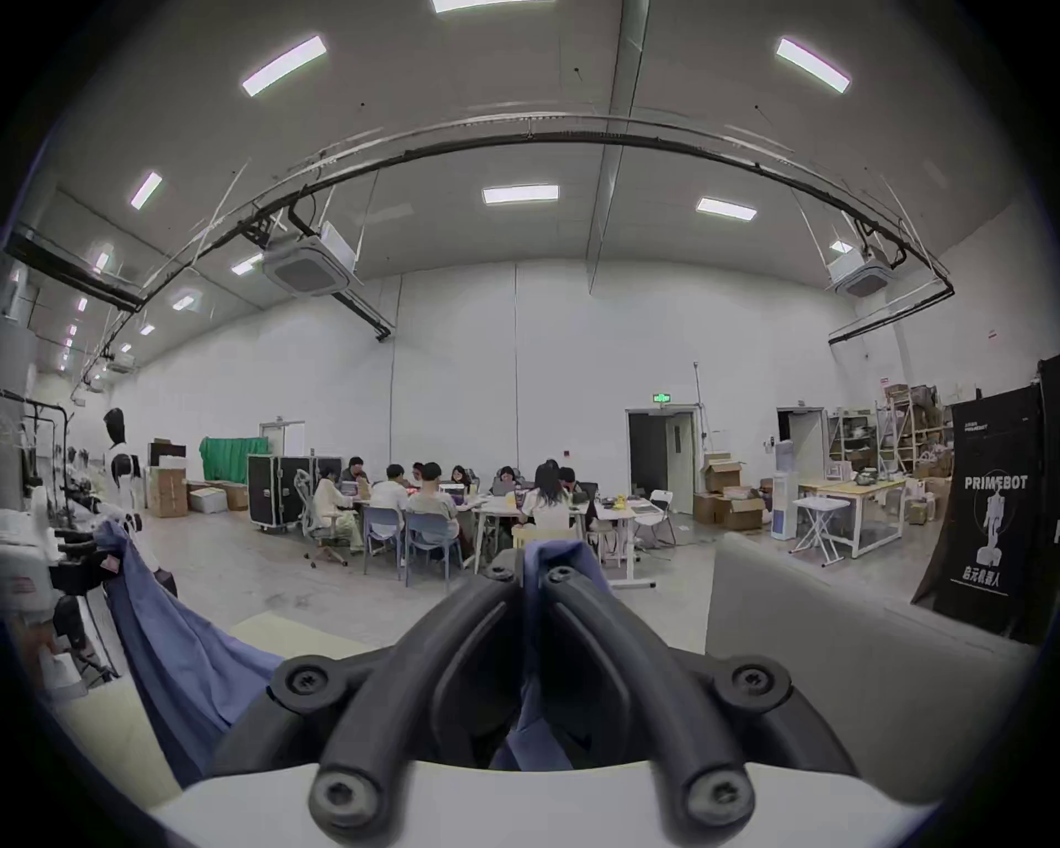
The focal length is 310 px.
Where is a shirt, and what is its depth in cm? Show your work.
Position in the image: (554, 517)
Opposite edges: (522, 507), (569, 512)
Apparent size = sqrt((569 - 522)^2 + (512 - 507)^2) = 47 px
True size: about 40.6 cm
Distance = focal length * true size / apparent size = 310 * 40.6 / 47 = 267.8 cm
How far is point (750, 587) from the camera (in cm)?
67.5
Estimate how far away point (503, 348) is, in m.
6.07
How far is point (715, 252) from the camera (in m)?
5.55
